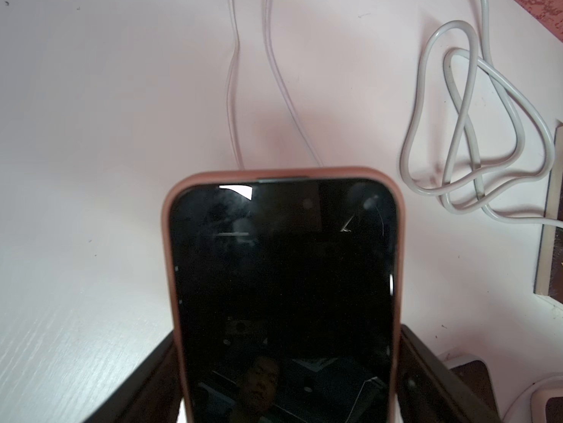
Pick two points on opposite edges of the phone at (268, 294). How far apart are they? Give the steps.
Actual span ≈ 7.3 cm
Edges: (169, 295), (401, 294)
Apparent span = sqrt((401 - 169)^2 + (295 - 294)^2) = 232 px
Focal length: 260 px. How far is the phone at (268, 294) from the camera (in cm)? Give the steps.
Distance from the camera = focal length * actual span / apparent span = 260 * 7.3 / 232 = 8.2 cm
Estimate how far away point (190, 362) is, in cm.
8.2
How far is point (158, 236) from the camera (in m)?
0.191
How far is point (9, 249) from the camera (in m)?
0.167
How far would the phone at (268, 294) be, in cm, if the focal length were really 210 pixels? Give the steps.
Distance from the camera = focal length * actual span / apparent span = 210 * 7.3 / 232 = 6.6 cm
